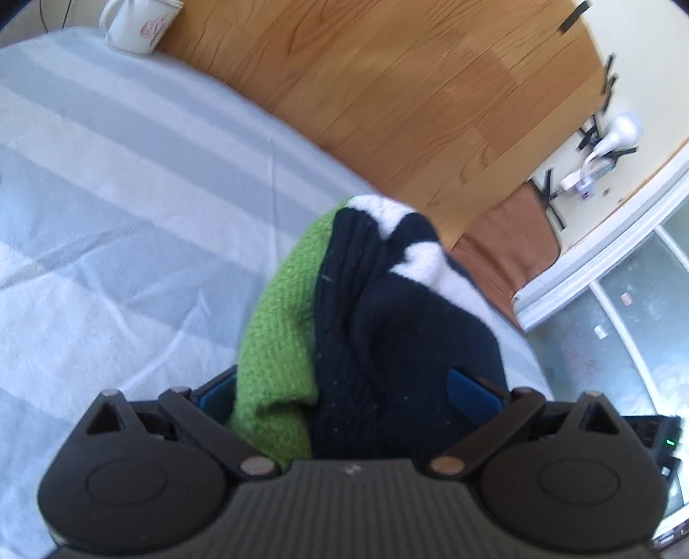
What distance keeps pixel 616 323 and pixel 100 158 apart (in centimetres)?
100.4

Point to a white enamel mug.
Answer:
(138, 21)

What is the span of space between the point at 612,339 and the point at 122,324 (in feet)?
3.089

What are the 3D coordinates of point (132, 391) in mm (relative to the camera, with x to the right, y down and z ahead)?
(-93, 42, 109)

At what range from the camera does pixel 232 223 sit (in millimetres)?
218

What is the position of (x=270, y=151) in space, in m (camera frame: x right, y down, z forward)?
(-0.094, -0.163, 0.337)

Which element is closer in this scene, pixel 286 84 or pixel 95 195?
pixel 95 195

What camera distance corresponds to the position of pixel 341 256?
133mm

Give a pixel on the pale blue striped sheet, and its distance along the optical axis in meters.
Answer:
(128, 193), 0.159 meters

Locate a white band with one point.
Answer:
(423, 262)

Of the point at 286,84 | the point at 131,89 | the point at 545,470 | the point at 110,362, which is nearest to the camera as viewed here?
the point at 545,470

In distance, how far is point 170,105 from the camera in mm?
246

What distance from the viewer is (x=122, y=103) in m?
0.191

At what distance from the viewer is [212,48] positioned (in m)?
0.328

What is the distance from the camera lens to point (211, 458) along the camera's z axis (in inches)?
2.29

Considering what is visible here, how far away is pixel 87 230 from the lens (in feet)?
0.411

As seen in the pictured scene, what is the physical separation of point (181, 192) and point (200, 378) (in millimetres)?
133

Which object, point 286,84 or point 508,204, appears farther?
point 508,204

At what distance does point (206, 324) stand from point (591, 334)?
89.7 centimetres

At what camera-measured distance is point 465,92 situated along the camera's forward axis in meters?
0.439
